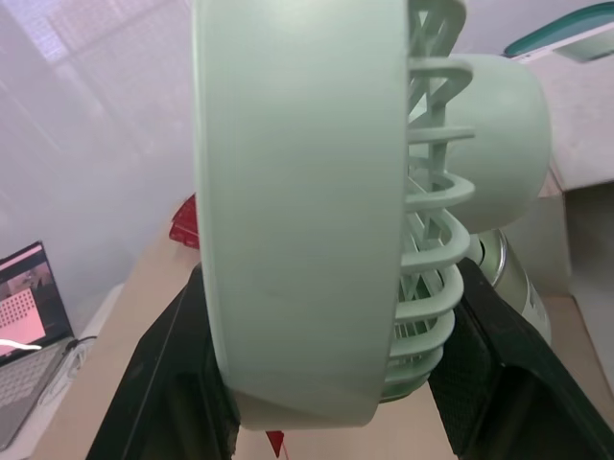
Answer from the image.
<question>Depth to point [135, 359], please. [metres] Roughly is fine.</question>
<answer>About 0.06 metres</answer>
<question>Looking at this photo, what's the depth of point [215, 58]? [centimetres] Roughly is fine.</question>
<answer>About 6 centimetres</answer>
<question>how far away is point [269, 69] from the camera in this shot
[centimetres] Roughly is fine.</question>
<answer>About 5 centimetres</answer>
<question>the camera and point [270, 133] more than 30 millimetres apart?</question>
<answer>Yep</answer>
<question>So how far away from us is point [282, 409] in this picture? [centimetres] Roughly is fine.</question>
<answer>About 6 centimetres</answer>
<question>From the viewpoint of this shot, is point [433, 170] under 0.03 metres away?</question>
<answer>Nope</answer>
